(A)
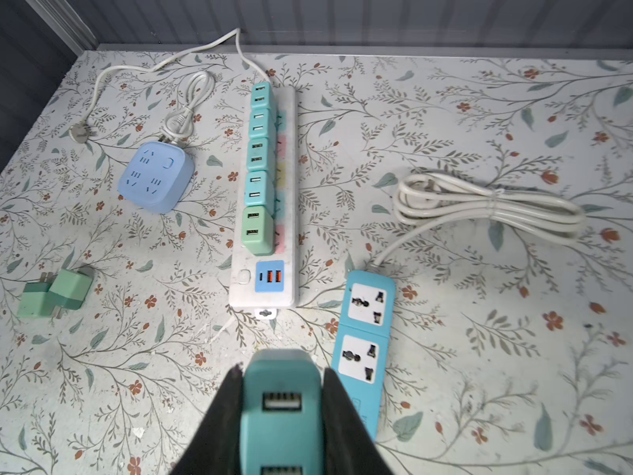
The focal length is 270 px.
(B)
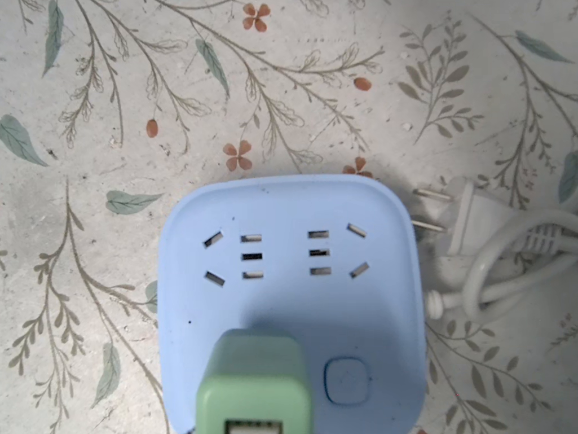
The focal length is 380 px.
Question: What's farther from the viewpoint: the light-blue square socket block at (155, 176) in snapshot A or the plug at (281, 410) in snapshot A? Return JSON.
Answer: {"answer": "light-blue square socket block"}

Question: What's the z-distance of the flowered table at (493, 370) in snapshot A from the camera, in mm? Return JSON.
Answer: {"answer_mm": 281}

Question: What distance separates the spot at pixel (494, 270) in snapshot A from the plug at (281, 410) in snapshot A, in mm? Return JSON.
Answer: {"answer_mm": 301}

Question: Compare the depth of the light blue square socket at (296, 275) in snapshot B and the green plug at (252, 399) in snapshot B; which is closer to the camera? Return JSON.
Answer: {"answer": "green plug"}

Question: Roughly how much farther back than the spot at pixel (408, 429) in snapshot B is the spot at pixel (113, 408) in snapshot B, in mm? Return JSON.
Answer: {"answer_mm": 21}

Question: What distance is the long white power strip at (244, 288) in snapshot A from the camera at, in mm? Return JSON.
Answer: {"answer_mm": 299}

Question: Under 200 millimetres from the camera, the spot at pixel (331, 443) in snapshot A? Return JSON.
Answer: {"answer": true}

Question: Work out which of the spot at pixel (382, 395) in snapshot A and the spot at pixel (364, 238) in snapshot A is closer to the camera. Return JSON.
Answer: {"answer": "spot at pixel (382, 395) in snapshot A"}

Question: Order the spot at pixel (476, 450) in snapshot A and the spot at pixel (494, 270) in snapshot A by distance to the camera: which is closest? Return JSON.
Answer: {"answer": "spot at pixel (476, 450) in snapshot A"}

